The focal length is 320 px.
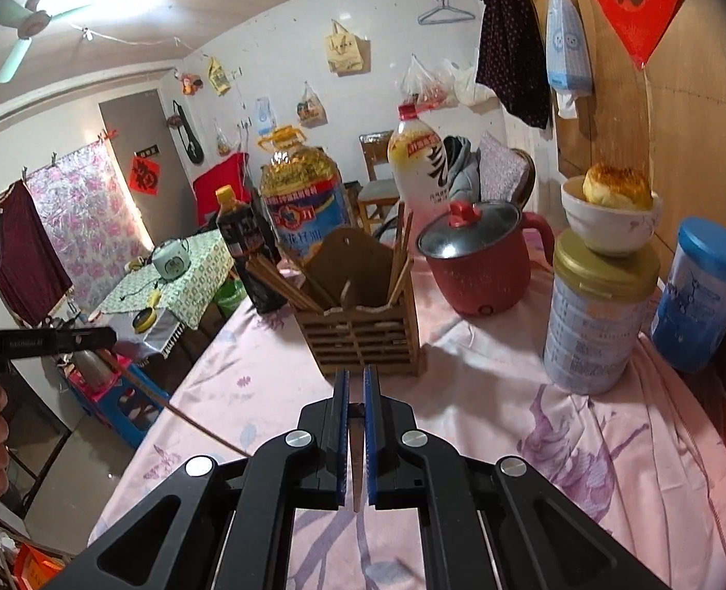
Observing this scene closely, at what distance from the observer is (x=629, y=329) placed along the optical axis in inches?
9.67

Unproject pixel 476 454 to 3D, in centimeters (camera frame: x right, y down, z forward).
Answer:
(12.4, 17.4, 30.0)

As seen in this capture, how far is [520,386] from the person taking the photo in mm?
354

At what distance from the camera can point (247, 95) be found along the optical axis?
2270 millimetres

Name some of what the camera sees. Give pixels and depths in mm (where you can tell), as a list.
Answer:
- red pot [480,254]: 389 mm
- blue can [697,296]

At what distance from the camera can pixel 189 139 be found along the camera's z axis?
8.291 feet

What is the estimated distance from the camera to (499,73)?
2.898 ft

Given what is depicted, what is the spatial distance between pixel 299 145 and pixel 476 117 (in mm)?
2065

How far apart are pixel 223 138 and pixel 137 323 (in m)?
2.049

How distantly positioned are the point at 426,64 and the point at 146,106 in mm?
2571

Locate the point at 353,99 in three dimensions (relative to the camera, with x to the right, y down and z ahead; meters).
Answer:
(-0.070, -1.540, 2.166)

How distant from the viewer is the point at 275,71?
2.107 meters

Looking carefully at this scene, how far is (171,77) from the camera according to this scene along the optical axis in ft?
7.028

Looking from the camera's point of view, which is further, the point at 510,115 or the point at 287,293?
the point at 510,115

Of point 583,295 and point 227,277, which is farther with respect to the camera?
point 227,277

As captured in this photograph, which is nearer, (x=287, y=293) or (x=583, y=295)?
(x=583, y=295)

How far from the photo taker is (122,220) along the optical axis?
200.6 cm

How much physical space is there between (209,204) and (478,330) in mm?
2836
